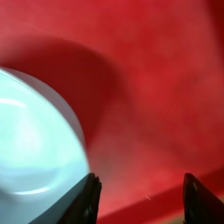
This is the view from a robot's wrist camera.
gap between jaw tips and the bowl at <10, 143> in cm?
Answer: 9.3 cm
